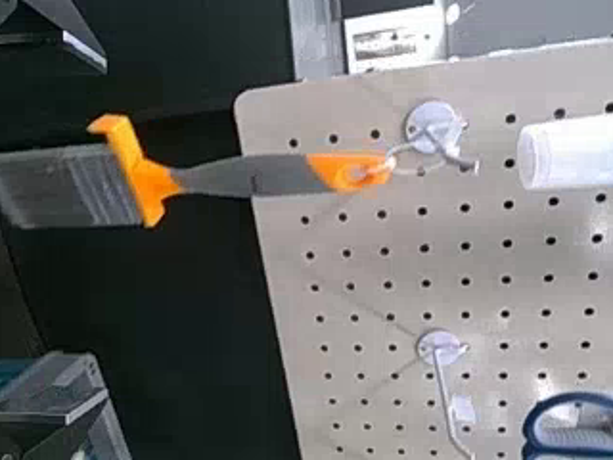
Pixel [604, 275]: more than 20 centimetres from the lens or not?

yes

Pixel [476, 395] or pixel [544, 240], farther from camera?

Pixel [476, 395] is more distant.

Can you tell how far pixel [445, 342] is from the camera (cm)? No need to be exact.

The depth is 32 centimetres.

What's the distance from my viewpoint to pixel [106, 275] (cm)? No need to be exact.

Roughly 38 centimetres from the viewpoint.

